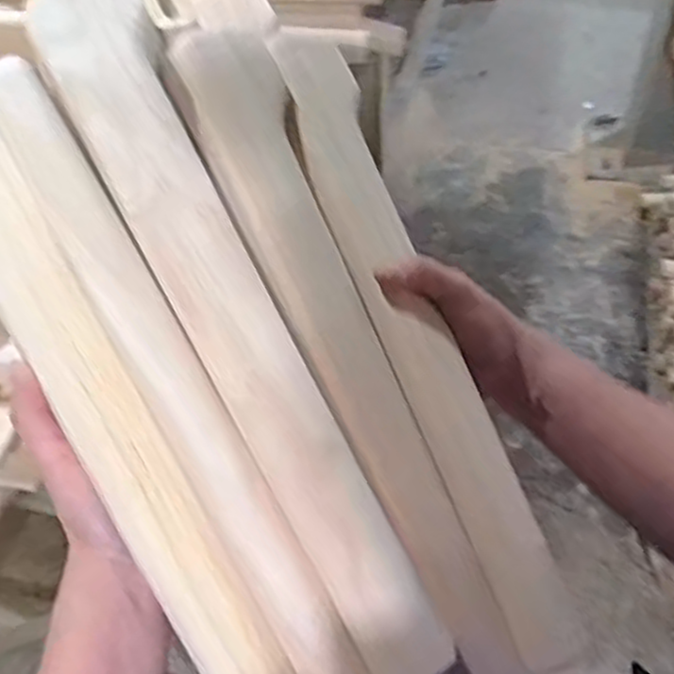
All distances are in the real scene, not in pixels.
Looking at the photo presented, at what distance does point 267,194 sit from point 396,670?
24.9 cm

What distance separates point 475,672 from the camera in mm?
363

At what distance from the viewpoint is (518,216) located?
82.14 inches

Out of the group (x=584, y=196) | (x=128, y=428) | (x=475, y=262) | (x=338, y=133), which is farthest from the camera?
(x=584, y=196)

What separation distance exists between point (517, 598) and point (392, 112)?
1932 millimetres

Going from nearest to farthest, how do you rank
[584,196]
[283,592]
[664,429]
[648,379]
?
[283,592], [664,429], [648,379], [584,196]

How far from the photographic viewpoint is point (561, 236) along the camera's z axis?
2036mm

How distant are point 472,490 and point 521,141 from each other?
6.643ft

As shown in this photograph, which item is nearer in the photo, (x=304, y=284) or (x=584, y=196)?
(x=304, y=284)

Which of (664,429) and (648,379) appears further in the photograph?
(648,379)

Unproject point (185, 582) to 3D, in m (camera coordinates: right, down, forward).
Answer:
(-0.069, 0.113, 0.358)

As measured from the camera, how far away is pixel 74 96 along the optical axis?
40.3 centimetres

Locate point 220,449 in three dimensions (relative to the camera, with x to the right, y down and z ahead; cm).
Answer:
(-5.4, 5.2, 35.8)

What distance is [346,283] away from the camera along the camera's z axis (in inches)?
16.88

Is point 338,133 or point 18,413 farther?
point 338,133

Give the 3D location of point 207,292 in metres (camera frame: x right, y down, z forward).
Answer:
(-0.063, -0.022, 0.368)

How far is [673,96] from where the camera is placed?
206.3 centimetres

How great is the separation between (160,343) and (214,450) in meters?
0.059

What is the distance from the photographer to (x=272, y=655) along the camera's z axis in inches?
13.60

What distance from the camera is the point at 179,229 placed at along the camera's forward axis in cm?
37.9

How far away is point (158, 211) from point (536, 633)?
286mm

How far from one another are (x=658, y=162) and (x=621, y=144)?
0.415ft

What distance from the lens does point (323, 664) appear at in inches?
13.32
